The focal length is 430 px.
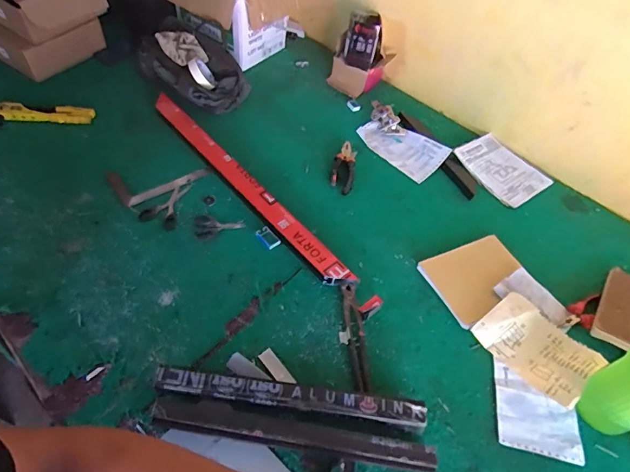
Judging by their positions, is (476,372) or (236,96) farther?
(236,96)

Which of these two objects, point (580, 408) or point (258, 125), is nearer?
point (580, 408)

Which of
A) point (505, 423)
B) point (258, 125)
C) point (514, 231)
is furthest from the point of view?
point (258, 125)

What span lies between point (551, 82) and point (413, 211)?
0.451 m

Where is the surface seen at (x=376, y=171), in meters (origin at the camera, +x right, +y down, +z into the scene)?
(0.157, -0.167, 1.118)

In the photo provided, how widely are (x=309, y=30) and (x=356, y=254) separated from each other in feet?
2.996

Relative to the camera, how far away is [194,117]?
1.154 meters

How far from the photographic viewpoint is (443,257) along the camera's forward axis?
3.154ft

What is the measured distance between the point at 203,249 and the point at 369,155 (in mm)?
516

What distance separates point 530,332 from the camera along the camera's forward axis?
34.36 inches

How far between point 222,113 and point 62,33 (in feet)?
1.783

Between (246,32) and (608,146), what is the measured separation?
3.226 ft

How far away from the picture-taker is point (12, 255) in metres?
0.840

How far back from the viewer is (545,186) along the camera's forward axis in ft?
3.733

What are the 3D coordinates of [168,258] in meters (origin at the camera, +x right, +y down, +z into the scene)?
(-0.314, 0.048, 0.895)

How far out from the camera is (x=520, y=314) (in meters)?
0.878

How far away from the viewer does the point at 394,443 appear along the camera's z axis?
69.0 cm

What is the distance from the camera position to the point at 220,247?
0.926m

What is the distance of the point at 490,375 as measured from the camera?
0.819 m

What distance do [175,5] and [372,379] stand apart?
3.861 ft

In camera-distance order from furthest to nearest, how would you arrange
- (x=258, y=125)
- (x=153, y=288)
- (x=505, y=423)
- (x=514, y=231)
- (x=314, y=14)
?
(x=314, y=14) > (x=258, y=125) > (x=514, y=231) > (x=153, y=288) > (x=505, y=423)

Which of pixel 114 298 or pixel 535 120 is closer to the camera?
pixel 114 298

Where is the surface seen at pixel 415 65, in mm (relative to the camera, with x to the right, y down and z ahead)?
(291, -501, 1277)
